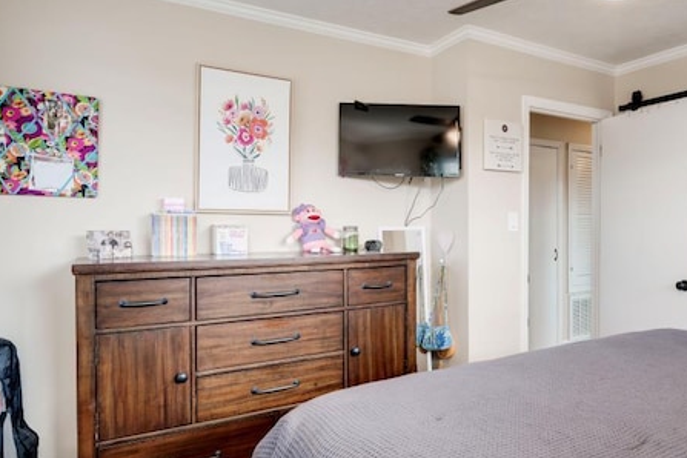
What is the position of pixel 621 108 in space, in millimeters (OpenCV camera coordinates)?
(2145, -931, 3473)

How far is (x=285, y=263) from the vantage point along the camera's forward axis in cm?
227

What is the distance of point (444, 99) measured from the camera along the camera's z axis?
3148 mm

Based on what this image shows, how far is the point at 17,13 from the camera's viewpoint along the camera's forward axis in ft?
7.67

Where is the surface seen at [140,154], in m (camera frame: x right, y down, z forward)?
(-0.99, -0.37, 2.53)

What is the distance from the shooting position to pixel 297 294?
7.61 ft

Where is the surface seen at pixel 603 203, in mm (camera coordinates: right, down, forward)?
(1966, -192, 3428)

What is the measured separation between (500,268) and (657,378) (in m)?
1.67

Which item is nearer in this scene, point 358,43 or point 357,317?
point 357,317

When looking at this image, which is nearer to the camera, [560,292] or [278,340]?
[278,340]

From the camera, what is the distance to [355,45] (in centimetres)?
306

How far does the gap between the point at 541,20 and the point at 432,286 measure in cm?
177

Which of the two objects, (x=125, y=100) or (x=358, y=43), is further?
(x=358, y=43)

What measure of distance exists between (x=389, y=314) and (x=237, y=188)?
3.52 feet

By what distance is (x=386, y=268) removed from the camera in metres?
2.55

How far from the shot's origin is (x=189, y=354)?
213cm

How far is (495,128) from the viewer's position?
2.99 m

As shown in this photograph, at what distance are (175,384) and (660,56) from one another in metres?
3.65

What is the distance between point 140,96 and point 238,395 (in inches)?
60.5

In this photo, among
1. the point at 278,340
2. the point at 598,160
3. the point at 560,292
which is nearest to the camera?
the point at 278,340

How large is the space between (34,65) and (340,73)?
1534 mm

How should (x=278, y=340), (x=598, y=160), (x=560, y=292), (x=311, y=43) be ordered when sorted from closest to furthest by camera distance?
1. (x=278, y=340)
2. (x=311, y=43)
3. (x=598, y=160)
4. (x=560, y=292)

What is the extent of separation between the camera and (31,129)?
2328mm
